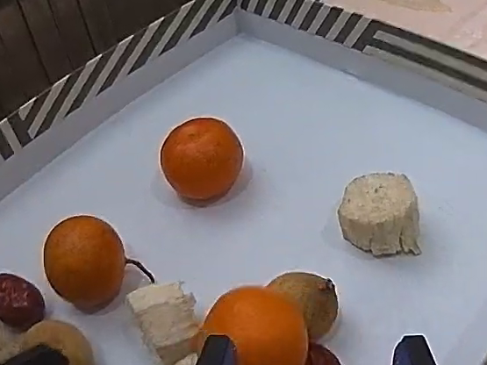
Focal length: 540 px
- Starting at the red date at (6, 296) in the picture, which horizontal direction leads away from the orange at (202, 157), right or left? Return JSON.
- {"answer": "left"}
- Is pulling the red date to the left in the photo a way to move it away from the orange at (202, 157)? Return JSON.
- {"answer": "yes"}
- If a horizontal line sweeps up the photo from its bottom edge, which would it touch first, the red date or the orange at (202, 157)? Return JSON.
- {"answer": "the red date"}
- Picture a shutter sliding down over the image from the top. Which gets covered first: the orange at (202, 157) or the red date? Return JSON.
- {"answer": "the orange"}
